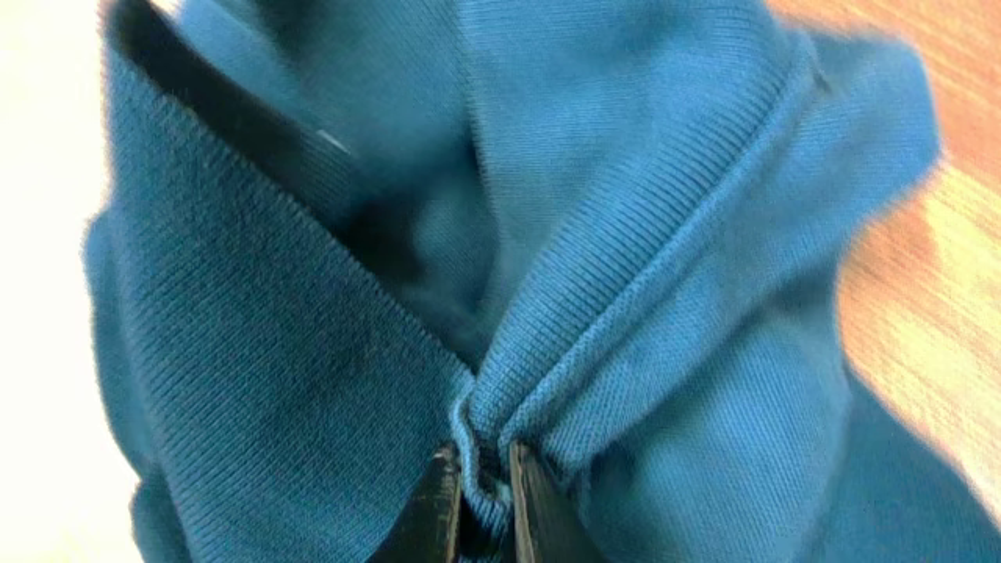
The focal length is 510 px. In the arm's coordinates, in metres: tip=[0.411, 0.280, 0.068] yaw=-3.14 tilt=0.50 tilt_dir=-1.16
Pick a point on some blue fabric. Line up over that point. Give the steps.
Blue fabric: pixel (548, 282)
Where the gripper would land: (494, 466)
Offset right in the image ≈ 0.010 m
Offset up in the image ≈ 0.035 m
Image right, in the arm's axes = (cos(yaw), sin(yaw)) = (cos(-3.14), sin(-3.14)) = (-1.000, -0.002)
Image up, in the arm's axes = (-sin(yaw), cos(yaw)) = (0.002, -1.000)
Move = offset right × image right + offset up × image up = 0.010 × (-1.000, -0.002) + 0.035 × (0.002, -1.000) = (-0.010, -0.035) m
Target = tip + move = (0.411, 0.280) + (-0.010, -0.035) = (0.401, 0.245) m
Length of the move = √((-0.010)² + (-0.035)²) = 0.036 m
Lined up before the move (within 0.02 m)? 0.036 ≥ 0.02, so no
